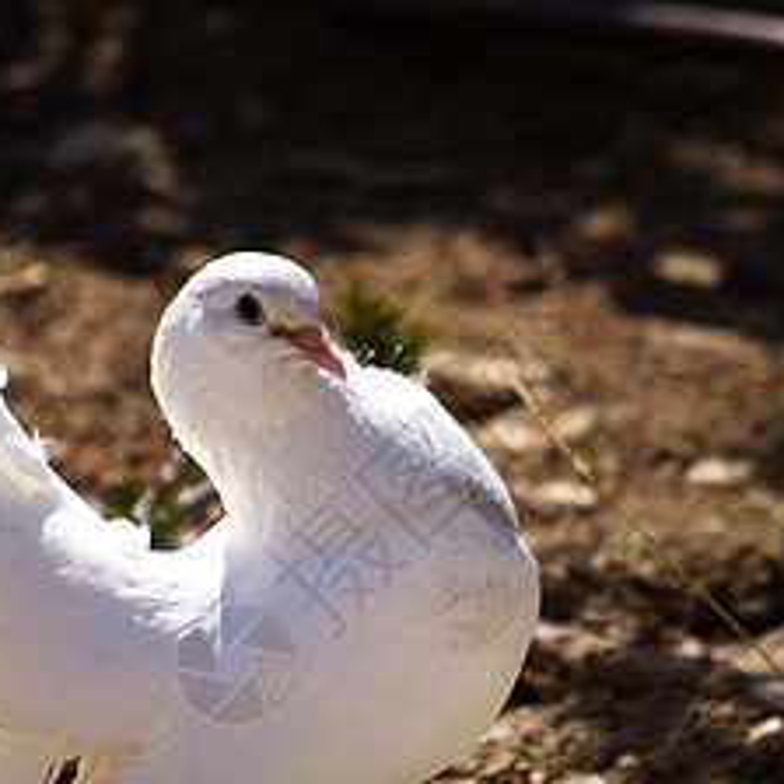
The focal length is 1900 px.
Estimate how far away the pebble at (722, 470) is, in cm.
532.8
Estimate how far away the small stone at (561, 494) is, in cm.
520.5
